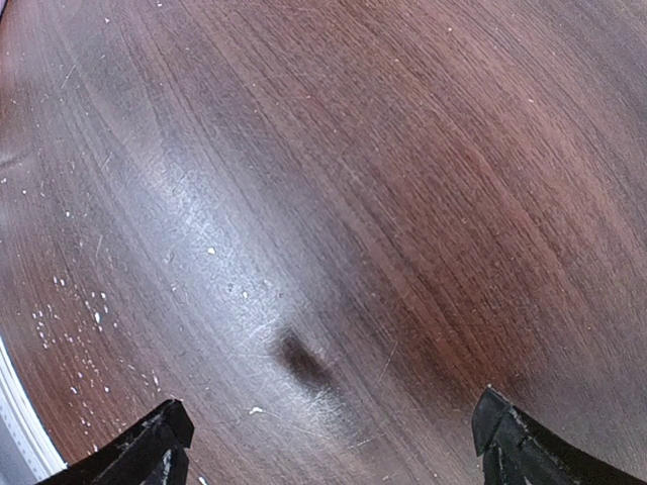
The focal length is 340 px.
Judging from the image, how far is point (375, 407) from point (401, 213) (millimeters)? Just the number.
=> 69
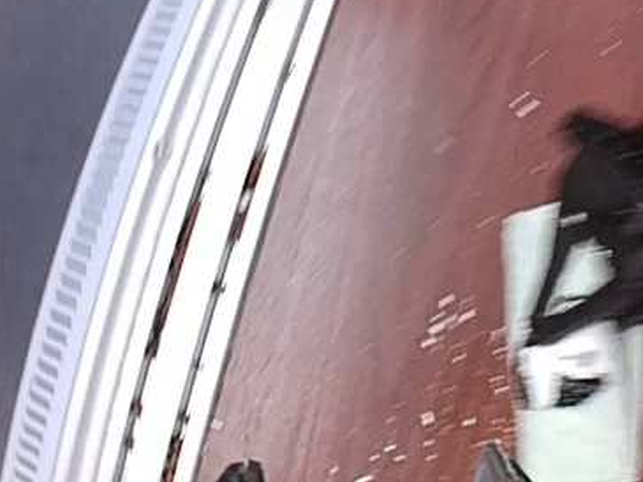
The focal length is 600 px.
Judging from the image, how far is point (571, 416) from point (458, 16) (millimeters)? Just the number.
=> 234
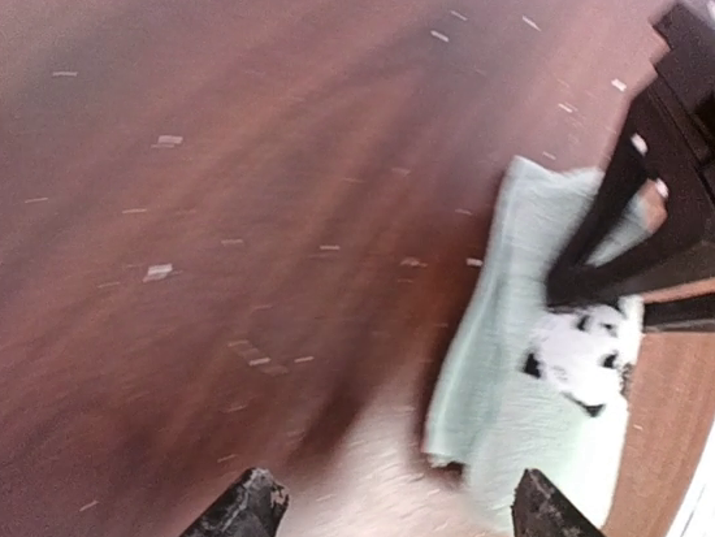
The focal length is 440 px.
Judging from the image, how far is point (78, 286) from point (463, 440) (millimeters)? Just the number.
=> 143
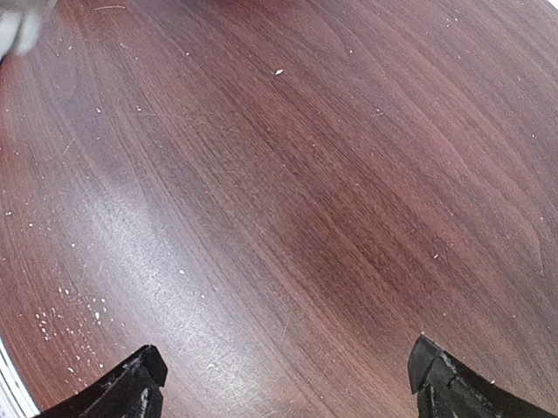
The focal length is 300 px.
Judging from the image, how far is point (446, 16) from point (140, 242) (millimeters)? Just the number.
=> 296
